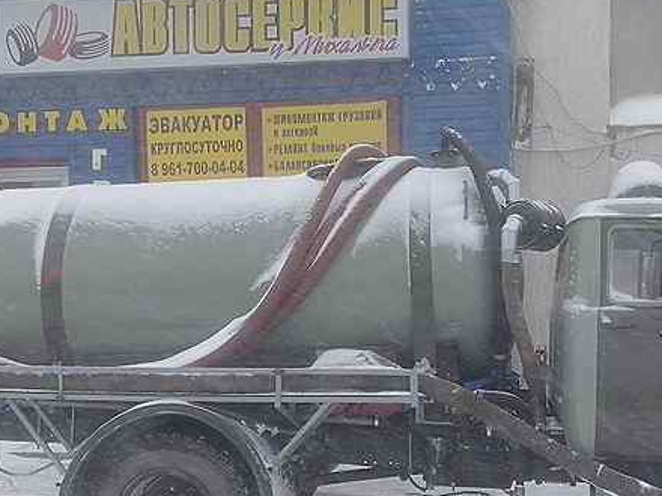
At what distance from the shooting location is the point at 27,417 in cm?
645

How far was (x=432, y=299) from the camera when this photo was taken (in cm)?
594

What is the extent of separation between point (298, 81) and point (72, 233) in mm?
5283

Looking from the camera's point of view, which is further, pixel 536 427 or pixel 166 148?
pixel 166 148

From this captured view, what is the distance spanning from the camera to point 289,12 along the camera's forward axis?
1120cm

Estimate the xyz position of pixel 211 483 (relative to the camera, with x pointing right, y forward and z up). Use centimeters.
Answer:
(-64, 580, -126)

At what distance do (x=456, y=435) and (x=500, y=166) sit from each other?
496cm

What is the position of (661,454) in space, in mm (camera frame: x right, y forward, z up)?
(1744, 5653, -1090)

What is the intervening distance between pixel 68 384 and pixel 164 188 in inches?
50.2

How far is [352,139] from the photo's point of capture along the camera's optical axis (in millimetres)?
11168

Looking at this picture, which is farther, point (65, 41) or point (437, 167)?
point (65, 41)

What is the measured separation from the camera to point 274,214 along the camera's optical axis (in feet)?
20.2

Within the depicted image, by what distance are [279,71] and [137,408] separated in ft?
19.8

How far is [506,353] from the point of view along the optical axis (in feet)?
20.7

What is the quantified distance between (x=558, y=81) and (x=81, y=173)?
507 cm

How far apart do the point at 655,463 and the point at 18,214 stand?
389 centimetres

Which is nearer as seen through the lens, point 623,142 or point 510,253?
point 510,253

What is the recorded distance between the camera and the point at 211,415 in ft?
19.2

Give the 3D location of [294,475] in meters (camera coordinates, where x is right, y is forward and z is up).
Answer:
(-0.21, 6.18, -1.30)

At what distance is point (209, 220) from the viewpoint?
6.25 m

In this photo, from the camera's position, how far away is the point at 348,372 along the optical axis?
5.79 metres
